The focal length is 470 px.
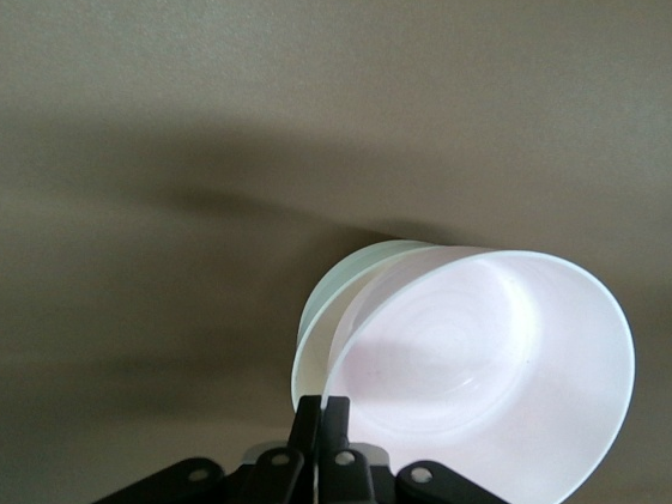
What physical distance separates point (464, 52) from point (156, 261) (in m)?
0.169

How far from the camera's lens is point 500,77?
22.0 centimetres

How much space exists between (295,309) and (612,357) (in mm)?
141

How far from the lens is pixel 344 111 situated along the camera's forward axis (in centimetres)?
20.7

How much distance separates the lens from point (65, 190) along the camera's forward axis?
7.45 inches

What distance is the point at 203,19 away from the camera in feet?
0.593

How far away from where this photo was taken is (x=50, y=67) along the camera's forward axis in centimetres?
17.4

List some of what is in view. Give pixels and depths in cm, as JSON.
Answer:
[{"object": "pink bowl", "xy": [482, 362], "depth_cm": 21.4}]

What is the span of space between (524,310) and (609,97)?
12.9 cm

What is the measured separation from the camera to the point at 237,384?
0.241 meters

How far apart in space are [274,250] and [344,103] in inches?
2.94

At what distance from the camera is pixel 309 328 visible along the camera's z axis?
20.3 cm

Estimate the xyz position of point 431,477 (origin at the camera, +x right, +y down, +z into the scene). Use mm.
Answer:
(22, 52, 107)

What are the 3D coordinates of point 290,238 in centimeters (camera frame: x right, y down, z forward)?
(-2.1, -0.6, 22.1)

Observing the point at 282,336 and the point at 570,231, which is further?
the point at 570,231

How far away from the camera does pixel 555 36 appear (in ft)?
0.720

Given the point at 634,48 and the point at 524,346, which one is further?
the point at 634,48

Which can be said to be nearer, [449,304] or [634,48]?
[449,304]
